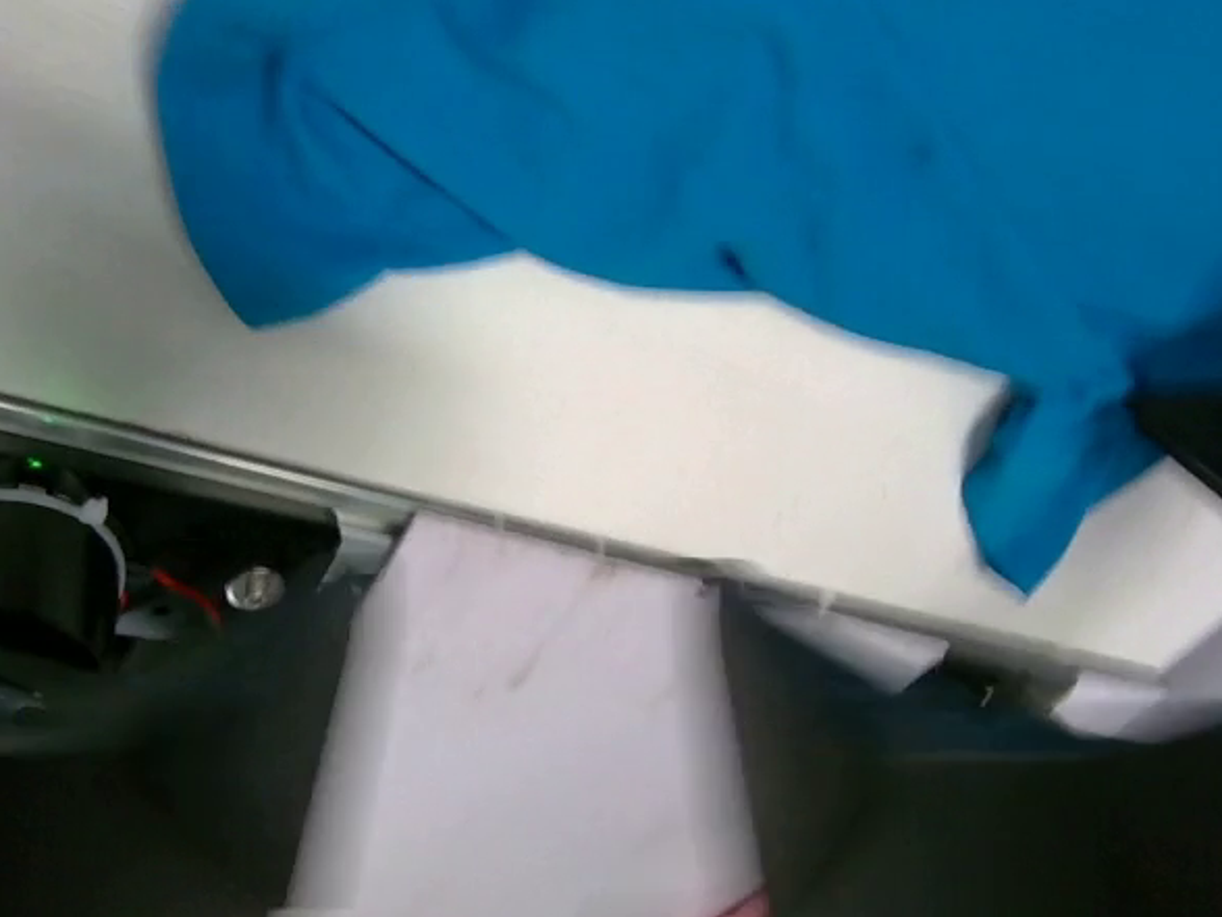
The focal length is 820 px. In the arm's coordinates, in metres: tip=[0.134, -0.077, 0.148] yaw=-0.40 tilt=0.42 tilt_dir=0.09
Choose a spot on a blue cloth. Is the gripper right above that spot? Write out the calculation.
Blue cloth: pixel (981, 171)
Where the gripper would land: (385, 274)
Gap right in the picture ≈ 0.219 m
Gap up in the picture ≈ 0.006 m
Picture right, in the arm's axes = (cos(yaw), sin(yaw)) = (cos(-0.40), sin(-0.40)) = (0.921, -0.389)
Picture up, in the arm's axes = (-sin(yaw), cos(yaw)) = (0.389, 0.921)
Move = gap right × picture right + gap up × picture up = 0.219 × (0.921, -0.389) + 0.006 × (0.389, 0.921) = (0.204, -0.080) m
New position = tip + move = (0.134, -0.077) + (0.204, -0.080) = (0.338, -0.157) m
Length of the move = √(0.204² + (-0.080)²) = 0.219 m
Lined up (within 0.02 m)? 0.219 ≥ 0.02, so no
